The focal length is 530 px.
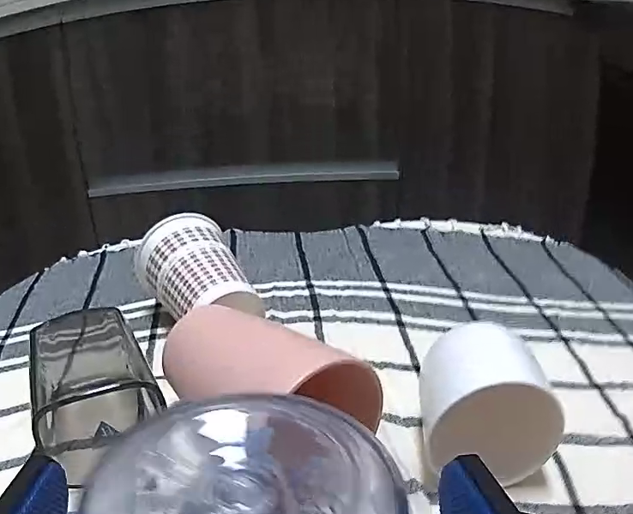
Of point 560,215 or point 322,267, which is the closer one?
point 322,267

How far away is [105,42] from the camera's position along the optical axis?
0.837 m

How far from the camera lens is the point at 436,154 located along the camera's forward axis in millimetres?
985

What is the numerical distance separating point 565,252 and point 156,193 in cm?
73.9

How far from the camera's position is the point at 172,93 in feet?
2.936

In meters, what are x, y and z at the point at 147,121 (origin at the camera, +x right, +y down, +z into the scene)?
(-0.304, -0.256, 0.911)

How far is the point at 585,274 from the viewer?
1.483ft

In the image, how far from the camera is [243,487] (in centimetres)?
8.8

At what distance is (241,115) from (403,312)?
64.2 centimetres

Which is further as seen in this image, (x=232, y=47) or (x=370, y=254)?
(x=232, y=47)

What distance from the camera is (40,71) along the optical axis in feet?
2.759

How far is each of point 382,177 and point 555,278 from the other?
1.911 feet

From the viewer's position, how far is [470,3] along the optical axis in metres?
0.862

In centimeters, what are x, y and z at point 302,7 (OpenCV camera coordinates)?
(-1.4, -44.0, 85.1)

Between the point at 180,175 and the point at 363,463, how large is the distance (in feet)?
3.037

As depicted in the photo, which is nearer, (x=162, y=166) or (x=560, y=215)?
(x=162, y=166)

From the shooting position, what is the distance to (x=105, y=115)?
2.941 feet

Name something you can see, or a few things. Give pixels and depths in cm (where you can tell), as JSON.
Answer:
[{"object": "smoky square cup", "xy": [88, 377]}, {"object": "pink cup", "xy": [268, 377], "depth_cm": 21.4}, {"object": "dotted paper cup", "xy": [195, 261], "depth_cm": 34.9}, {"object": "white cup", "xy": [487, 411], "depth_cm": 21.9}]
